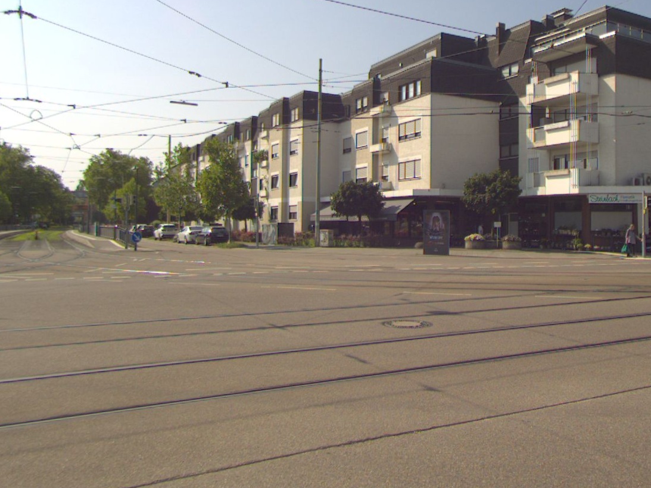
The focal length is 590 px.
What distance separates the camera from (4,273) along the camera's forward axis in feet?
52.1

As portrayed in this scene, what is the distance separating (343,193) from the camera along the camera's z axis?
126 ft

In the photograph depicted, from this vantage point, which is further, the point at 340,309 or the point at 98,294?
the point at 98,294

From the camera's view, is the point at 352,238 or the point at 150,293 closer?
the point at 150,293

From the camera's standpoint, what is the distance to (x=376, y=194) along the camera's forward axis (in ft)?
128

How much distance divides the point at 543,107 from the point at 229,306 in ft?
107

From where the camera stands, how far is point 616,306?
10.3m

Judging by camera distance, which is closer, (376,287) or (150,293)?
(150,293)

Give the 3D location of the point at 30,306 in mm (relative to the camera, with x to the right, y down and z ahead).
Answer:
(-4781, 961, 10084)

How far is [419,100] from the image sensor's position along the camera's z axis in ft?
130

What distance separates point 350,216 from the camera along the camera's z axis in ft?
158

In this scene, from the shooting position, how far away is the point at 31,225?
56.1 meters

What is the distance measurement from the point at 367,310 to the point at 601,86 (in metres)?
29.7

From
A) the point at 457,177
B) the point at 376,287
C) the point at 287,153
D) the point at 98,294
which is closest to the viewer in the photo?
the point at 98,294

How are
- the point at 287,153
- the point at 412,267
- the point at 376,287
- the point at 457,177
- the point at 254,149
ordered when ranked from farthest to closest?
1. the point at 254,149
2. the point at 287,153
3. the point at 457,177
4. the point at 412,267
5. the point at 376,287

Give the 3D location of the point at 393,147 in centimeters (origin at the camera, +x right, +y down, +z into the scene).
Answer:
(505, -691, 4298)

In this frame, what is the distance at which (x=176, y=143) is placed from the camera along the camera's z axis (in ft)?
191

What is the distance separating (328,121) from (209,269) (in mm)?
35262

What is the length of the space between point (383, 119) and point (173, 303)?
1415 inches

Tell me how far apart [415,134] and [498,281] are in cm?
2725

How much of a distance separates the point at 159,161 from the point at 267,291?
4750 centimetres

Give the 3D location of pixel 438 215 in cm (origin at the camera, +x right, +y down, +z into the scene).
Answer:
(610, -149, 3136)

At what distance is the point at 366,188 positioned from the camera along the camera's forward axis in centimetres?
3833
